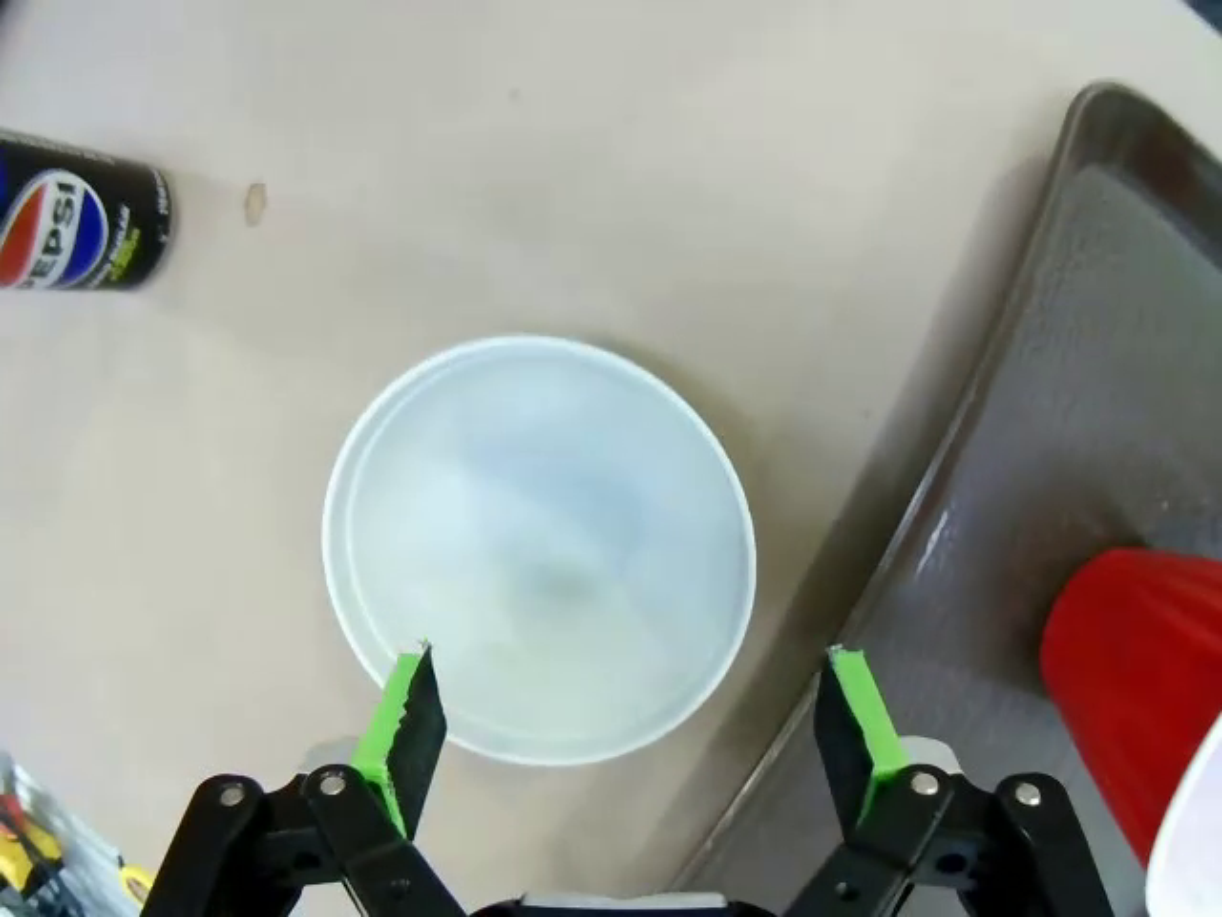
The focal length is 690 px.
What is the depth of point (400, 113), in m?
0.20
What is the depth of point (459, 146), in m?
0.20
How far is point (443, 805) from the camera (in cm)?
24.1
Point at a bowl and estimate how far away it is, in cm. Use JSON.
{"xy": [539, 545], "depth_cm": 21.8}
